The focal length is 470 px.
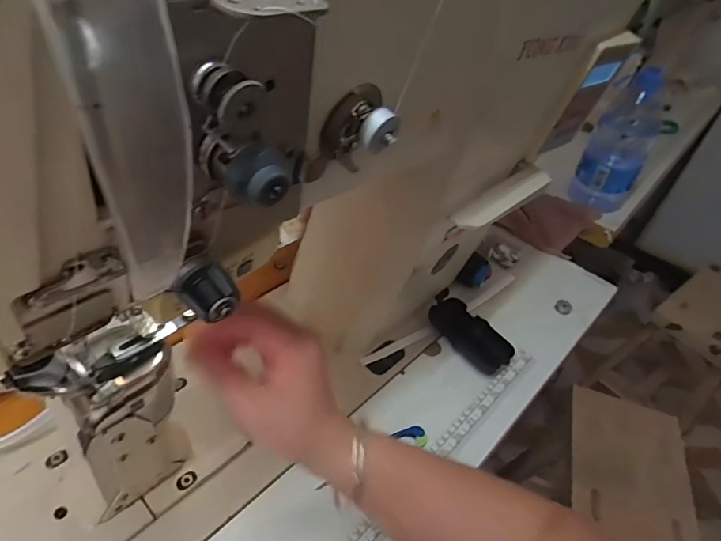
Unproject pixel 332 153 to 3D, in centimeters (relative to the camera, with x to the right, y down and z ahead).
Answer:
(-1.3, -5.4, 21.8)

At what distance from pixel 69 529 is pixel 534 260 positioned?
637mm

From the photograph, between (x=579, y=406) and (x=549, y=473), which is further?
(x=549, y=473)

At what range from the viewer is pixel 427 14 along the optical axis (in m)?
0.204

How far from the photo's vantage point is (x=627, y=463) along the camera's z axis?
30.30 inches

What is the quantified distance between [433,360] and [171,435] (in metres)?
0.310

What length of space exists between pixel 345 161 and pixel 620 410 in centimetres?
81.2

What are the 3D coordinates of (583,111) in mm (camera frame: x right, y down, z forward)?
(228, -163, 481)

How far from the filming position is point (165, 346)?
0.314 metres

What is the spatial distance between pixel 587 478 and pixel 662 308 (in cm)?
48.0

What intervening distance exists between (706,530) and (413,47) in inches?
58.56

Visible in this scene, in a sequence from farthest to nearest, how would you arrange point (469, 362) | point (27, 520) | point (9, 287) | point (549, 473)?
point (549, 473)
point (469, 362)
point (27, 520)
point (9, 287)

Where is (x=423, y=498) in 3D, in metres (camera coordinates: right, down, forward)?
(0.046, 0.166, 0.343)

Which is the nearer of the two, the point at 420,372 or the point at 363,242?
the point at 363,242

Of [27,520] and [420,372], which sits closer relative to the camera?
[27,520]

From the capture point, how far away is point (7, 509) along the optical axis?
37.6 centimetres

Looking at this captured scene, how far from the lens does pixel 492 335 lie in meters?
0.573

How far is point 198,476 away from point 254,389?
0.185 meters

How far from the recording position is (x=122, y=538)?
38.0 cm

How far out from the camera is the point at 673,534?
71.3 centimetres

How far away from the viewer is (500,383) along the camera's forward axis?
1.806ft

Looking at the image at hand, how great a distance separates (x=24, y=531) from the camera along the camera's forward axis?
1.211ft

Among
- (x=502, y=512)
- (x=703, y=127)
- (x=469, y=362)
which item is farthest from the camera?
(x=703, y=127)
